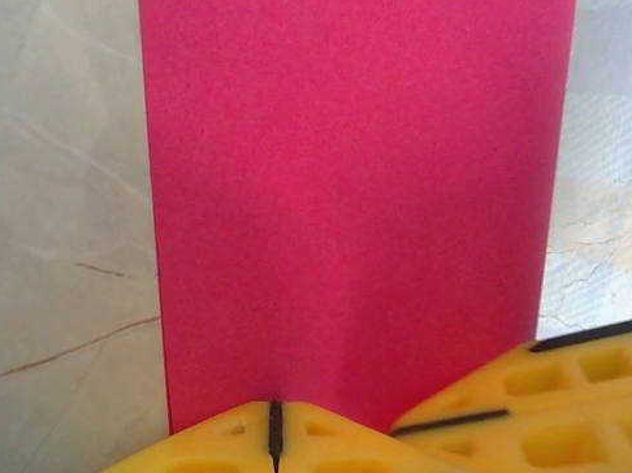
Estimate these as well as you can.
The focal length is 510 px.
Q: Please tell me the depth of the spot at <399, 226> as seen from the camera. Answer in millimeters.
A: 104 millimeters
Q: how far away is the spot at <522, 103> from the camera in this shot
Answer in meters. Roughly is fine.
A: 0.12 meters
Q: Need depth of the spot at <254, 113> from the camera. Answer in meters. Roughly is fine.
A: 0.07 meters
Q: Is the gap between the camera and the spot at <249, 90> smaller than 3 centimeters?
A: no
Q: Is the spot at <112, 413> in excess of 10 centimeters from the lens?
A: no
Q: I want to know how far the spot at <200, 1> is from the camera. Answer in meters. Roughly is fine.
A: 0.06 meters
